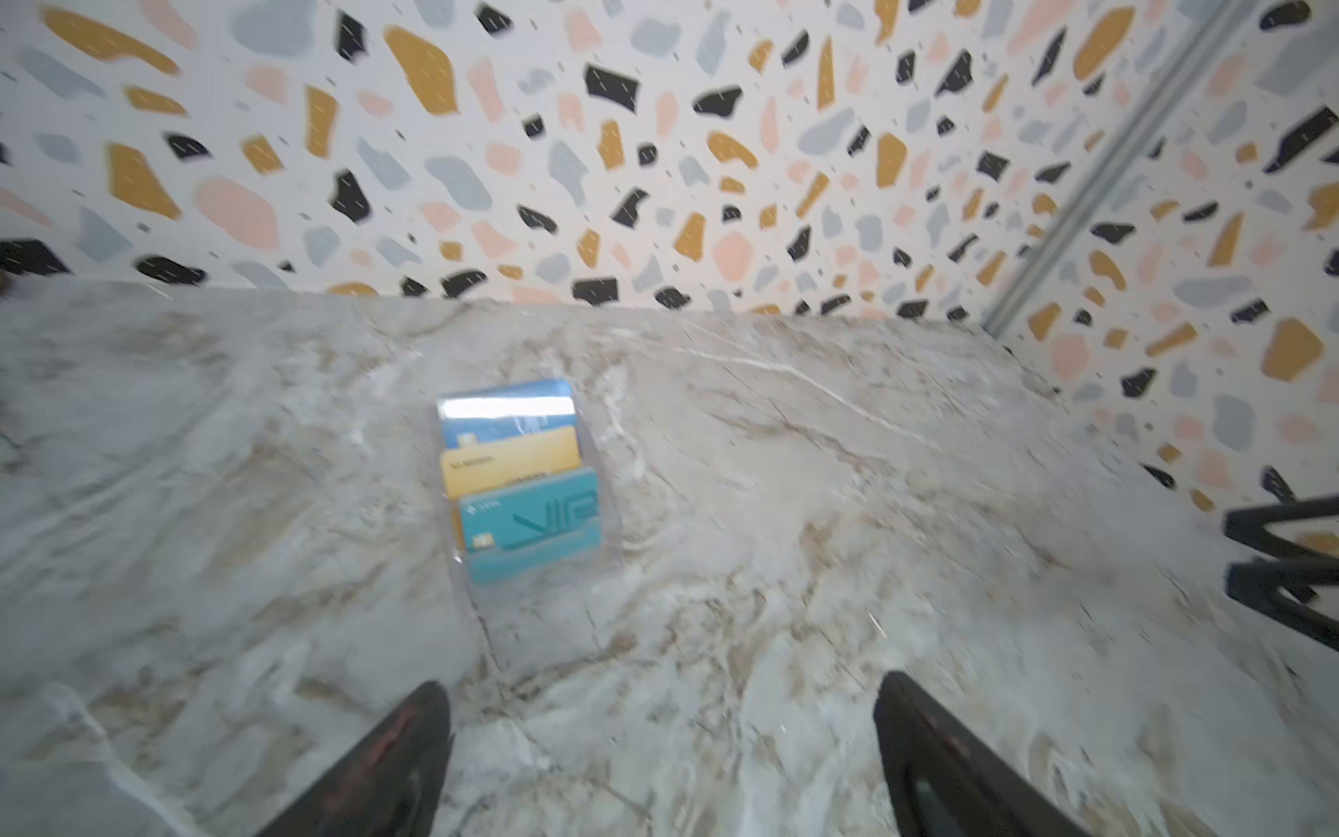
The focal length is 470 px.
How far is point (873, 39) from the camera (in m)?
0.47
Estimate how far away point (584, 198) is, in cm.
49.4
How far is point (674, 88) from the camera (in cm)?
45.0
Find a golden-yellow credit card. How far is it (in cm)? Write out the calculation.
Position in the image: (490, 466)
Edge pixels: (443, 475), (578, 449)
Size in the image = sqrt((578 - 443)^2 + (475 - 449)^2) = 137 px
Actual size ≈ 8.5 cm
Depth = focal length * actual size / size in the image = 470 * 8.5 / 137 = 29.2 cm
